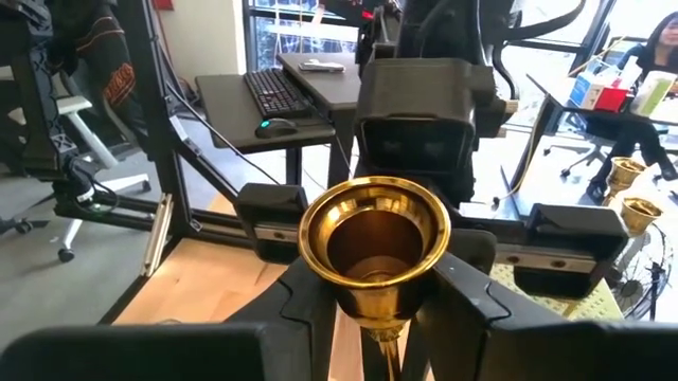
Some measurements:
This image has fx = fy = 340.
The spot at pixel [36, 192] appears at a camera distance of 2.127m.
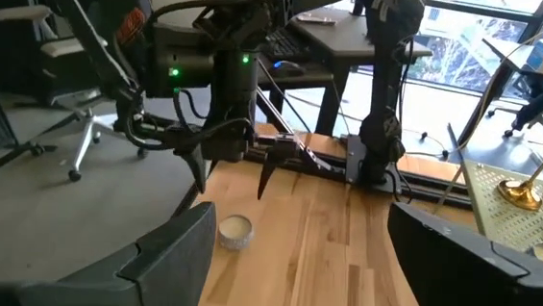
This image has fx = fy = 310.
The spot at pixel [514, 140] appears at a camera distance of 2.830m.
